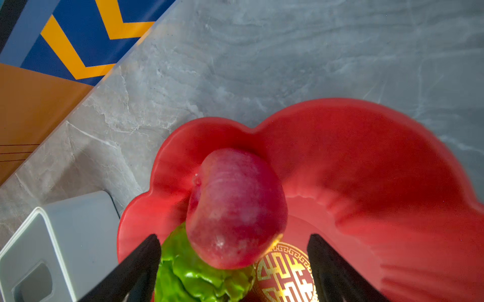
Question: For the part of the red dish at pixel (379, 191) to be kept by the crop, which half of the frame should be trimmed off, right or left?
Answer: left

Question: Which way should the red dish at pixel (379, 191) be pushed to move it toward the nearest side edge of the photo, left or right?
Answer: right

